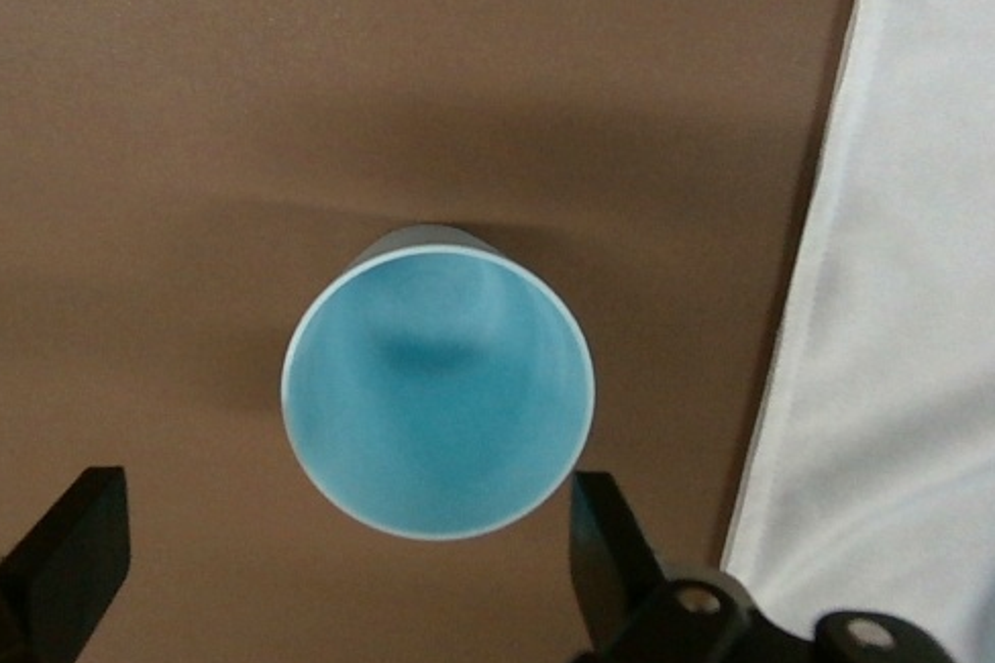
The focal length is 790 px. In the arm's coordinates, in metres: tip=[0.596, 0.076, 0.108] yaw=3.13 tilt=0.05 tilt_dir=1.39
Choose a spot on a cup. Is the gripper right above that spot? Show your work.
Cup: at (437, 388)
Going straight down, the gripper lands at: (370, 364)
Gap right in the image ~ 0.022 m
Gap up in the image ~ -0.009 m
Image right, in the arm's axes = (cos(yaw), sin(yaw)) = (cos(3.13), sin(3.13)) = (-1.000, 0.012)
Image up, in the arm's axes = (-sin(yaw), cos(yaw)) = (-0.012, -1.000)
Move = gap right * image right + gap up * image up = 0.022 * (-1.000, 0.012) + (-0.009) * (-0.012, -1.000) = (-0.022, 0.009) m
New position = tip + move = (0.596, 0.076) + (-0.022, 0.009) = (0.574, 0.085) m
Length of the move = sqrt((-0.022)**2 + 0.009**2) = 0.024 m
Lined up (within 0.02 m)? 0.024 >= 0.02, so no
